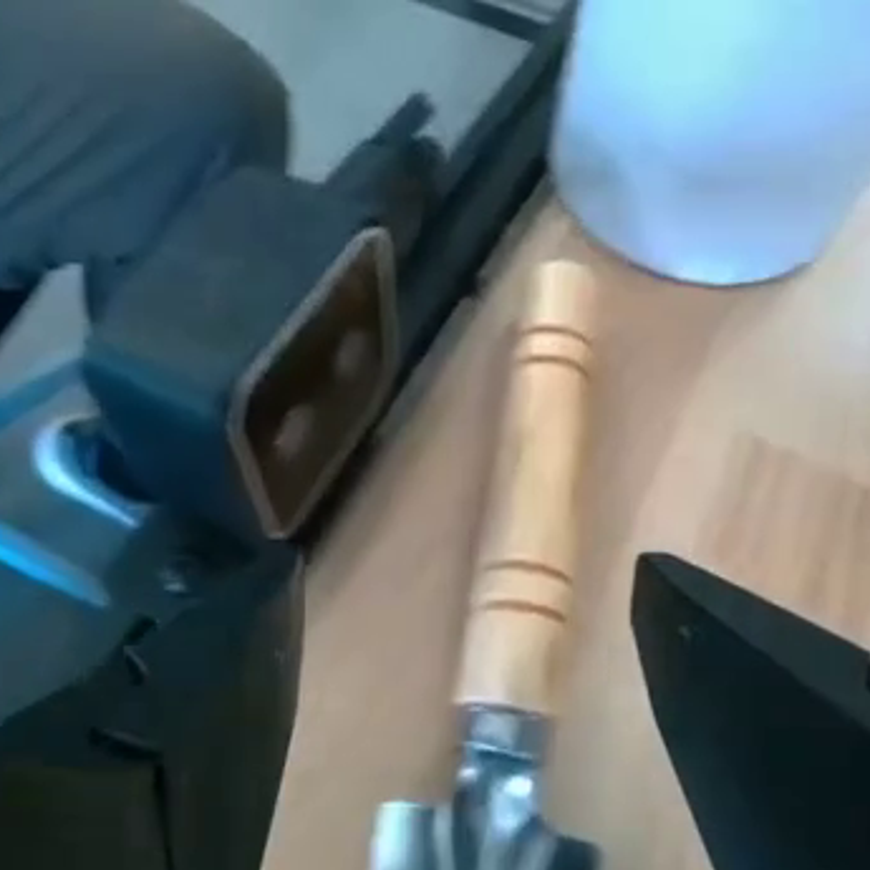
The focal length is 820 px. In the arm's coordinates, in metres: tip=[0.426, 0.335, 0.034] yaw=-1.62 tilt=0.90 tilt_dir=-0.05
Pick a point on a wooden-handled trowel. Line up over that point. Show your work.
Wooden-handled trowel: pixel (470, 853)
Spot straight below the gripper: (465, 651)
Gap right in the image ≈ -0.001 m
Gap up in the image ≈ -0.029 m
Image right, in the arm's axes = (cos(yaw), sin(yaw)) = (cos(-1.62), sin(-1.62)) = (-0.049, -0.999)
Image up, in the arm's axes = (-sin(yaw), cos(yaw)) = (0.999, -0.049)
Move = gap right × image right + gap up × image up = -0.001 × (-0.049, -0.999) + (-0.029) × (0.999, -0.049) = (-0.029, 0.002) m
New position = tip + move = (0.426, 0.335) + (-0.029, 0.002) = (0.397, 0.337) m
Length of the move = √((-0.029)² + 0.002²) = 0.029 m
Lined up to begin with (within 0.02 m)? 0.029 ≥ 0.02, so no
